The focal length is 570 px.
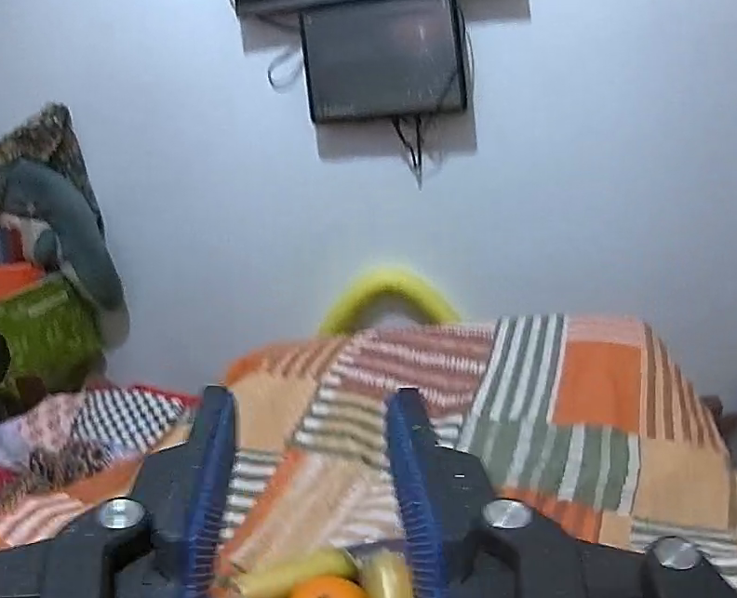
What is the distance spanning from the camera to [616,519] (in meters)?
0.533

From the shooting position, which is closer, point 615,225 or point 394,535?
point 394,535

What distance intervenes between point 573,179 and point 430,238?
1.316 feet

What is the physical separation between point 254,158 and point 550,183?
0.785m

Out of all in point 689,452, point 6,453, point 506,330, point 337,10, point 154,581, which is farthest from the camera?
point 337,10

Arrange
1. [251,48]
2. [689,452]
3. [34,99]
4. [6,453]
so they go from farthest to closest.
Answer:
[34,99]
[251,48]
[6,453]
[689,452]

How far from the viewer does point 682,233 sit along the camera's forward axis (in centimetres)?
133.0

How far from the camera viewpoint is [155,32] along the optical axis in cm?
144.2

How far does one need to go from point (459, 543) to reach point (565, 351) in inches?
29.69

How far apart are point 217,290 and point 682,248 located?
4.308 ft

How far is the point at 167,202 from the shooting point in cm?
160.6

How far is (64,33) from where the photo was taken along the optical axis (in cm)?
149.5

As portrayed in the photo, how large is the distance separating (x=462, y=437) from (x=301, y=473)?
0.630 feet

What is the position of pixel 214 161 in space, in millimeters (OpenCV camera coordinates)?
(-427, -385, 1537)

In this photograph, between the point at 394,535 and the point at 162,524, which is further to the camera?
the point at 394,535

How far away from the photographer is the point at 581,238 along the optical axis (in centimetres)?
139.6

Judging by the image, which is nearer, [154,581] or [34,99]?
[154,581]

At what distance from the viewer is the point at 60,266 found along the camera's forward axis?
1.581 meters

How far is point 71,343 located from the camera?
1608 millimetres

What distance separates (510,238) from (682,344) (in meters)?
0.581

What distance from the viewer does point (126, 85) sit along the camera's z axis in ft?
4.969

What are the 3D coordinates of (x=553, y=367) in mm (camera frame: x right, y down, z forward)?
(252, 95, 754)

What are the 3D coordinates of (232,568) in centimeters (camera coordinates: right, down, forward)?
(-12.5, 26.1, 50.0)
